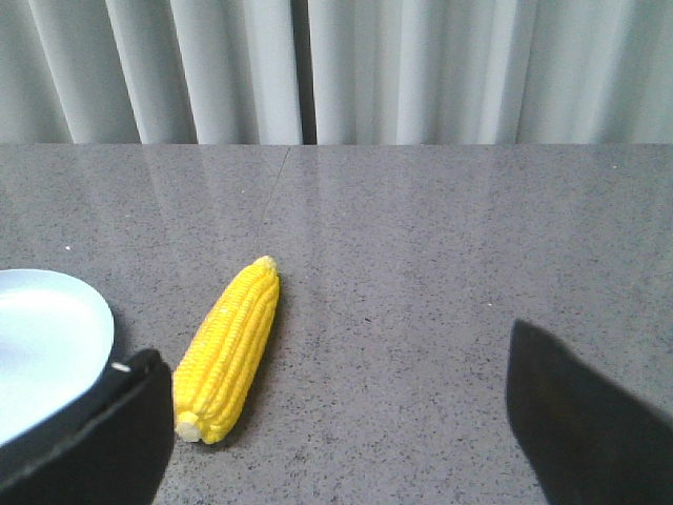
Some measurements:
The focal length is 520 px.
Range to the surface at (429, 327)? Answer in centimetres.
It's roughly 42.8 centimetres from the lens.
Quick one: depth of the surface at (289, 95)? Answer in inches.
The depth is 28.4 inches.
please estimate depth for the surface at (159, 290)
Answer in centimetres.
Its depth is about 48.2 centimetres.
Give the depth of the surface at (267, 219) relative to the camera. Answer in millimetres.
Somewhere near 581 millimetres.
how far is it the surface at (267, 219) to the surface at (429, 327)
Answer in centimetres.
Somewhere around 23.7 centimetres.
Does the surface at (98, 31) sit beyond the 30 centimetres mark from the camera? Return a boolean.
True
